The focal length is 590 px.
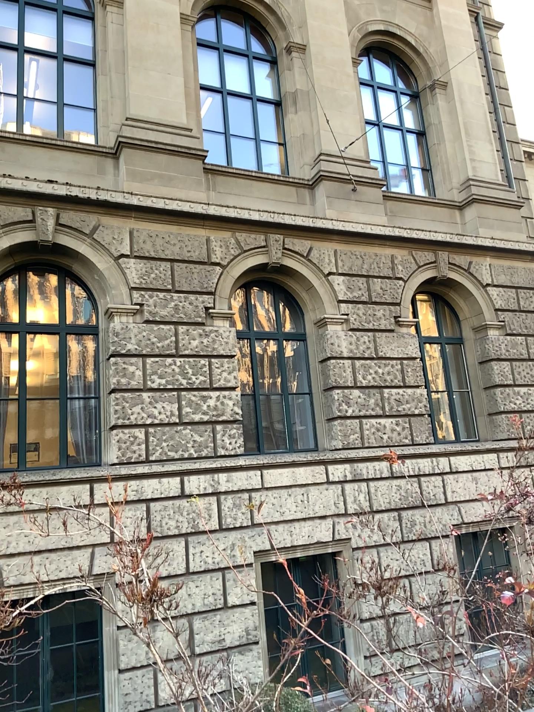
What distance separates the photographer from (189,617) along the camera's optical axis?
1982mm

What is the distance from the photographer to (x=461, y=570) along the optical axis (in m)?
2.61

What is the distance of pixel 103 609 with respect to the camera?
190 cm

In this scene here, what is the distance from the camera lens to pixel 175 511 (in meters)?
2.03

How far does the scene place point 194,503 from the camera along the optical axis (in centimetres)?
208

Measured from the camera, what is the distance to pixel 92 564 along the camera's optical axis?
1929mm

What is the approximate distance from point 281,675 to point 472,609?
35.7 inches

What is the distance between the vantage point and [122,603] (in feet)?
5.42

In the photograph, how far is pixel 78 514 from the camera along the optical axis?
1.94 m

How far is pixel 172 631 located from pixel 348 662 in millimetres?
576

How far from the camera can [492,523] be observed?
9.41 ft

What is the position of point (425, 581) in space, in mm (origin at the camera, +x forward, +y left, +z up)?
(2553, -692, -1009)

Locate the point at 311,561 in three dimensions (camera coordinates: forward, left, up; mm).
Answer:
(2951, -229, -1069)

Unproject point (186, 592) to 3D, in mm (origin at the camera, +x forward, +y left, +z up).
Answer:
(1992, 268, -825)
